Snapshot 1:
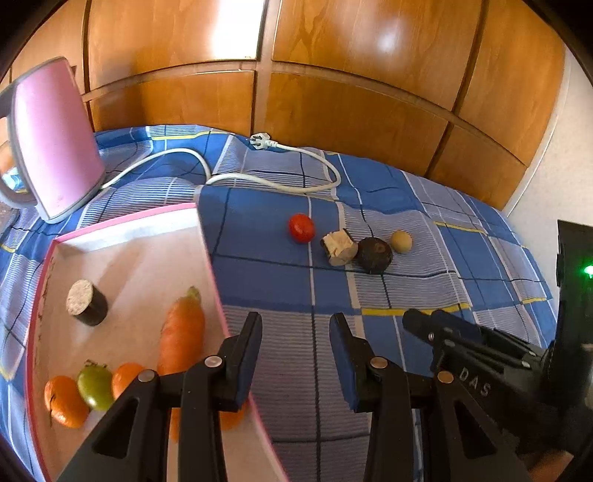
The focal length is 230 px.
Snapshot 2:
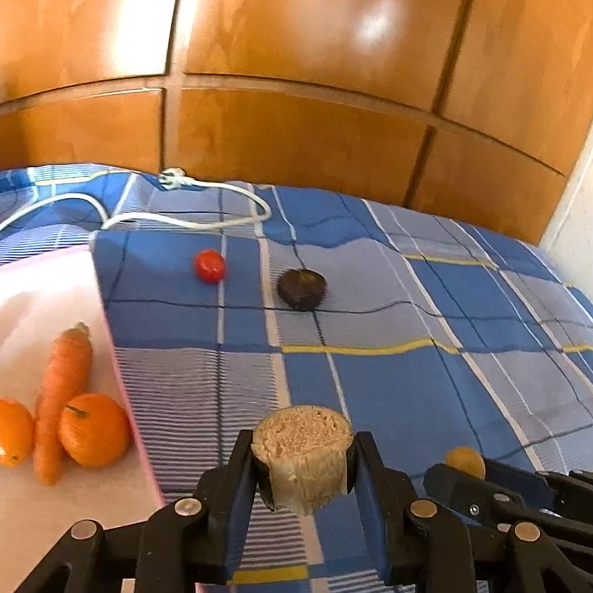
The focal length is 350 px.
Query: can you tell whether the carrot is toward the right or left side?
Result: left
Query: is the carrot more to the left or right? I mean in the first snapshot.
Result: left
